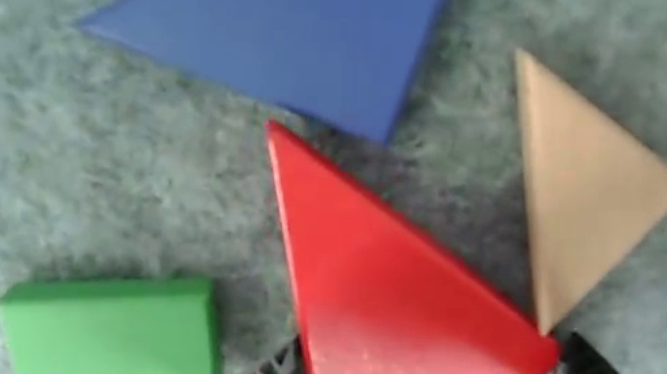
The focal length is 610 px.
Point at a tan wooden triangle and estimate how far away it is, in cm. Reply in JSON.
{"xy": [600, 191], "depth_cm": 11.1}
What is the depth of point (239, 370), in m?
0.14
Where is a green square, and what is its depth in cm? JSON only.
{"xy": [116, 359], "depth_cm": 12.1}
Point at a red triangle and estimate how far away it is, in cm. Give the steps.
Location: (419, 357)
Opposite edges: (304, 346), (515, 311)
Size in pixels = sqrt((515 - 304)**2 + (346 - 311)**2) = 214 px
Real size ~ 4.0 cm
Distance from the camera = focal length * real size / size in pixels = 610 * 4.0 / 214 = 11.4 cm
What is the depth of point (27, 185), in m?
0.12
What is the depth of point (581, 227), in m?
0.11
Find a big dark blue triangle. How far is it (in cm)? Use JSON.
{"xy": [315, 35], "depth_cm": 10.1}
